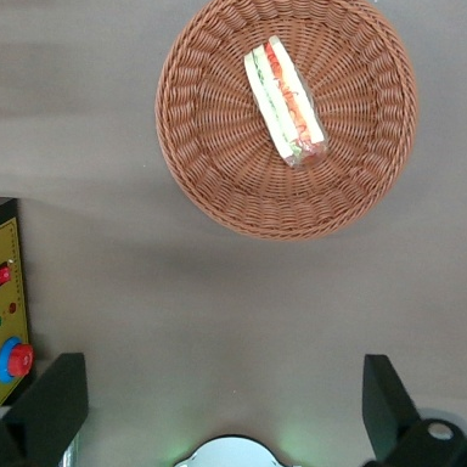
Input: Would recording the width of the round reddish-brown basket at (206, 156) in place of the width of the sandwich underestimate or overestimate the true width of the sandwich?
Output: Overestimate.
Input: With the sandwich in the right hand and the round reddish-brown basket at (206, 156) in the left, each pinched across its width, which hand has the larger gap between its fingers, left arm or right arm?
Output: Left arm.
